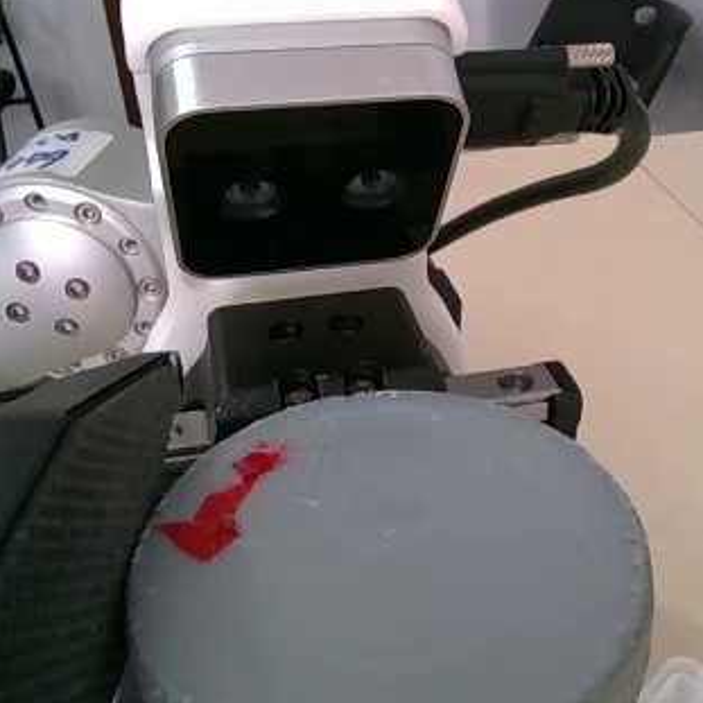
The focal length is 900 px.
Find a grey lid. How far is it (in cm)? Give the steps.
Pixel: (403, 661)
Edges: (132, 619), (649, 619)
Span in the image = 649 - 132 = 517 px
Physical span ~ 4.4 cm
Depth = focal length * physical span / span in the image = 900 * 4.4 / 517 = 7.7 cm
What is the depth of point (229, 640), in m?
0.073
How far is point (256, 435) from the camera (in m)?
0.096
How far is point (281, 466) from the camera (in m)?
0.091
